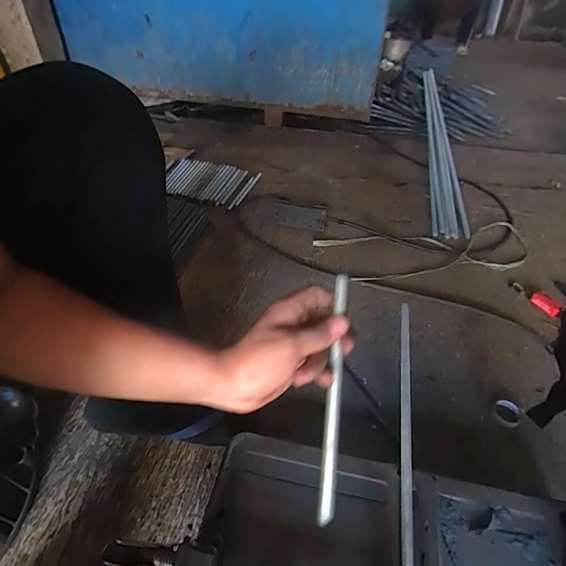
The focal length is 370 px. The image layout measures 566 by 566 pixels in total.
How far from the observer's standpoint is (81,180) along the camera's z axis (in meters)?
0.366

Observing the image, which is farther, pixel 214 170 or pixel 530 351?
pixel 214 170

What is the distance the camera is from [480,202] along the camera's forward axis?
3.340 ft

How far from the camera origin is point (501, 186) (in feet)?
3.417

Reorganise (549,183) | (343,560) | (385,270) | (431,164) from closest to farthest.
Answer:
(343,560), (385,270), (549,183), (431,164)

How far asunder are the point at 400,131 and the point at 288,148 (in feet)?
1.490

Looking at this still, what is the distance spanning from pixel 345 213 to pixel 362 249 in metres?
0.227

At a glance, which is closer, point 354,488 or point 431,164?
point 354,488

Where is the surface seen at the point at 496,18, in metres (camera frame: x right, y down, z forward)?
(1.235, -1.532, 2.130)

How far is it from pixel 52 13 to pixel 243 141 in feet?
2.978

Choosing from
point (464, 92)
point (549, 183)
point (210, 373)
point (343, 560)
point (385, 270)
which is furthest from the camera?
point (464, 92)

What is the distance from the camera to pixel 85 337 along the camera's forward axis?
281 mm

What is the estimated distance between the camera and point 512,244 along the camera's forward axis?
2.883 feet

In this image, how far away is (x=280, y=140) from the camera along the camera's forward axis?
1319 millimetres

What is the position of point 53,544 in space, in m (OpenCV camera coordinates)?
(-0.285, 0.326, 0.458)

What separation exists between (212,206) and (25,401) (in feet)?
2.040

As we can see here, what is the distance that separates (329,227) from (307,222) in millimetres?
55

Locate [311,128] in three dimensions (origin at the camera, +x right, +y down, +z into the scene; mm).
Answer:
(109, -583, 1387)

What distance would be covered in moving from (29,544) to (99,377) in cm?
35.5

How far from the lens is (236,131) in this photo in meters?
1.391

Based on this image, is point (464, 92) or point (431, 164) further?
point (464, 92)

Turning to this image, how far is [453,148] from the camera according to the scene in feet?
3.950

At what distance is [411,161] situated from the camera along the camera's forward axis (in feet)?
3.956
